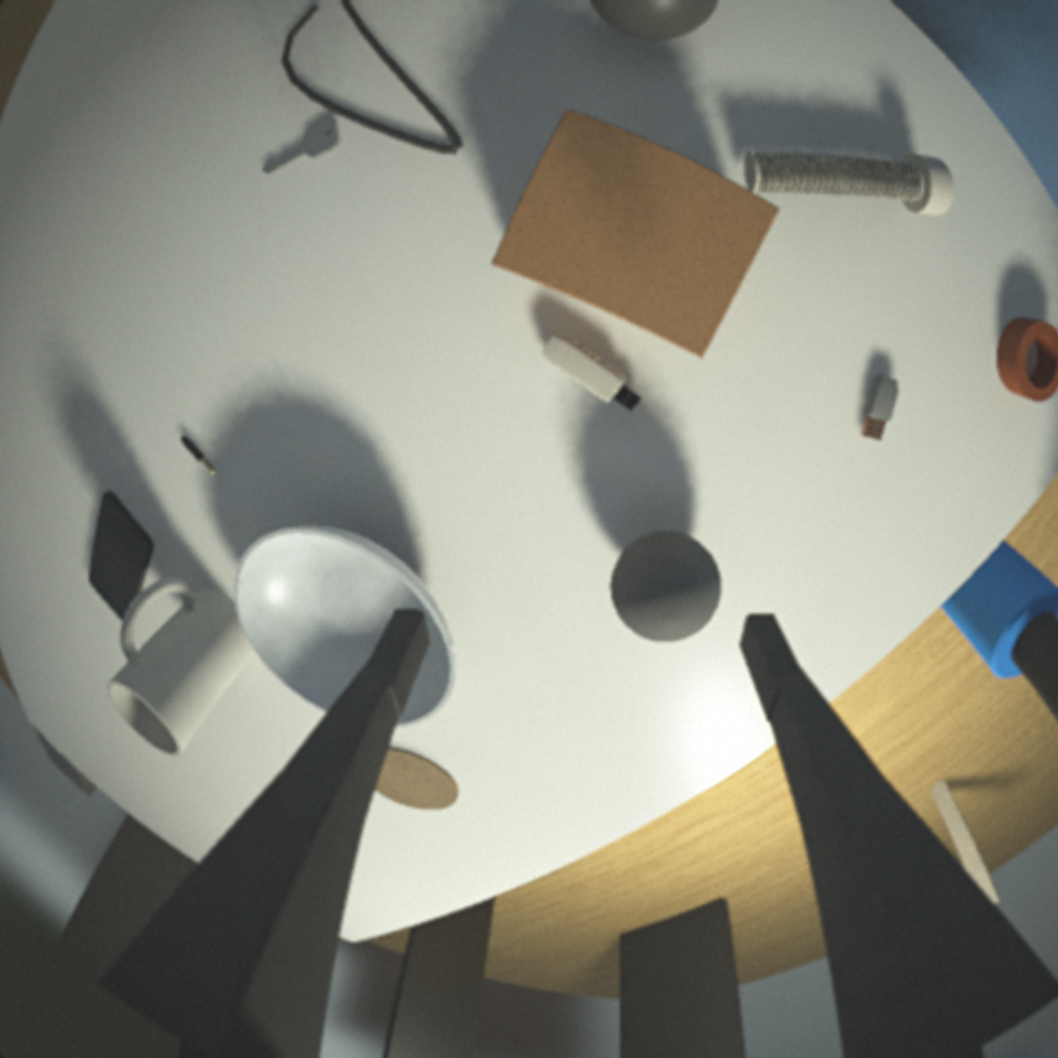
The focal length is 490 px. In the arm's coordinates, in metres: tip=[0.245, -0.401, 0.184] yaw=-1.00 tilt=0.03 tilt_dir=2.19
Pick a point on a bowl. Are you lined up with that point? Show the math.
Bowl: at (336, 613)
Where the gripper would land: (594, 475)
Error right in the image ≈ -0.168 m
Error up in the image ≈ -0.097 m
Image right, in the arm's axes = (cos(yaw), sin(yaw)) = (cos(-1.00), sin(-1.00)) = (0.540, -0.841)
Image up, in the arm's axes = (-sin(yaw), cos(yaw)) = (0.841, 0.540)
Move = error right · image right + error up · image up = -0.168 · (0.540, -0.841) + (-0.097) · (0.841, 0.540) = (-0.172, 0.089) m
Goal = tip + move = (0.245, -0.401) + (-0.172, 0.089) = (0.073, -0.312) m
Distance to move = √((-0.172)² + 0.089²) = 0.194 m
Lined up (within 0.02 m)? 0.194 ≥ 0.02, so no
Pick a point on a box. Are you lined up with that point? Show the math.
Box: at (635, 230)
Where the gripper would land: (594, 475)
Error right in the image ≈ 0.013 m
Error up in the image ≈ 0.113 m
Image right, in the arm's axes = (cos(yaw), sin(yaw)) = (cos(-1.00), sin(-1.00)) = (0.540, -0.841)
Image up, in the arm's axes = (-sin(yaw), cos(yaw)) = (0.841, 0.540)
Move = error right · image right + error up · image up = 0.013 · (0.540, -0.841) + 0.113 · (0.841, 0.540) = (0.102, 0.050) m
Goal = tip + move = (0.245, -0.401) + (0.102, 0.050) = (0.347, -0.351) m
Distance to move = √(0.102² + 0.050²) = 0.114 m
Lined up (within 0.02 m)? 0.114 ≥ 0.02, so no
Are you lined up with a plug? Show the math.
Plug: at (589, 371)
Where the gripper would land: (594, 475)
Error right in the image ≈ -0.003 m
Error up in the image ≈ 0.055 m
Image right, in the arm's axes = (cos(yaw), sin(yaw)) = (cos(-1.00), sin(-1.00)) = (0.540, -0.841)
Image up, in the arm's axes = (-sin(yaw), cos(yaw)) = (0.841, 0.540)
Move = error right · image right + error up · image up = -0.003 · (0.540, -0.841) + 0.055 · (0.841, 0.540) = (0.045, 0.032) m
Goal = tip + move = (0.245, -0.401) + (0.045, 0.032) = (0.290, -0.369) m
Distance to move = √(0.045² + 0.032²) = 0.055 m
Lined up (within 0.02 m)? 0.055 ≥ 0.02, so no
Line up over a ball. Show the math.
Ball: at (666, 587)
Where the gripper would land: (594, 475)
Error right in the image ≈ 0.035 m
Error up in the image ≈ -0.033 m
Image right, in the arm's axes = (cos(yaw), sin(yaw)) = (cos(-1.00), sin(-1.00)) = (0.540, -0.841)
Image up, in the arm's axes = (-sin(yaw), cos(yaw)) = (0.841, 0.540)
Move = error right · image right + error up · image up = 0.035 · (0.540, -0.841) + (-0.033) · (0.841, 0.540) = (-0.009, -0.047) m
Goal = tip + move = (0.245, -0.401) + (-0.009, -0.047) = (0.236, -0.448) m
Distance to move = √((-0.009)² + (-0.047)²) = 0.048 m
Lined up already (within 0.02 m)? 0.048 ≥ 0.02, so no
